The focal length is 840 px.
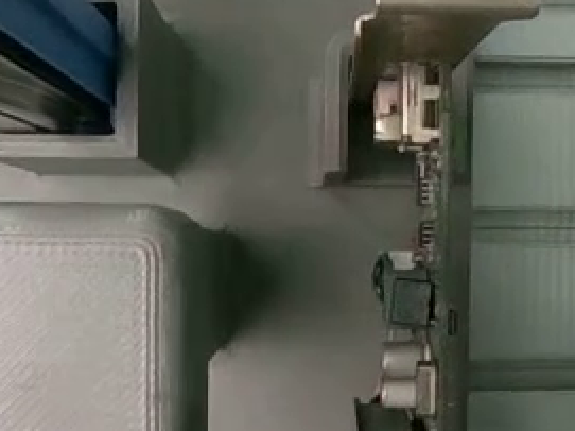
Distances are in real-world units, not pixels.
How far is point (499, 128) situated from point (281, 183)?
59 mm

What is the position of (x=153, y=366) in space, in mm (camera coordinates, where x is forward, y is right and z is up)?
(76, -12, -14)

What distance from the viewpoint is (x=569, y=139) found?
0.716 ft

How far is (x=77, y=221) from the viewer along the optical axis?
77 mm

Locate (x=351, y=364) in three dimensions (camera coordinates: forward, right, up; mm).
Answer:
(215, 17, -39)

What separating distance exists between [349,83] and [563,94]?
0.075 metres

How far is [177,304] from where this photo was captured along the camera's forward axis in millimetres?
77

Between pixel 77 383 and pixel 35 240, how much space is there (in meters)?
0.013

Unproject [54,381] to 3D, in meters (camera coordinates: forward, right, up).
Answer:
(0.075, -0.021, -0.015)

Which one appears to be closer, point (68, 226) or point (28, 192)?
point (68, 226)

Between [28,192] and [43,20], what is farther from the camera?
[28,192]

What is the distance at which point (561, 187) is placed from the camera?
8.59 inches

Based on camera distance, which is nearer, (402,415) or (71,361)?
(71,361)

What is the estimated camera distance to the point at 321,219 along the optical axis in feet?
0.708

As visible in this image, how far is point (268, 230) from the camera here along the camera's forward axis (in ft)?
0.709

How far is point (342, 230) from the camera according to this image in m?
0.216

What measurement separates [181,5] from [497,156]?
0.091 metres

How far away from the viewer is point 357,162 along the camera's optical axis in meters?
0.201

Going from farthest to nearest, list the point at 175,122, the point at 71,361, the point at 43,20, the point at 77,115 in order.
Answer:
the point at 175,122, the point at 77,115, the point at 43,20, the point at 71,361

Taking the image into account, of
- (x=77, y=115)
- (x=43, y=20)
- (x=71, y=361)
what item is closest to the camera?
(x=71, y=361)

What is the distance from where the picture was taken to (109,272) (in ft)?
0.248
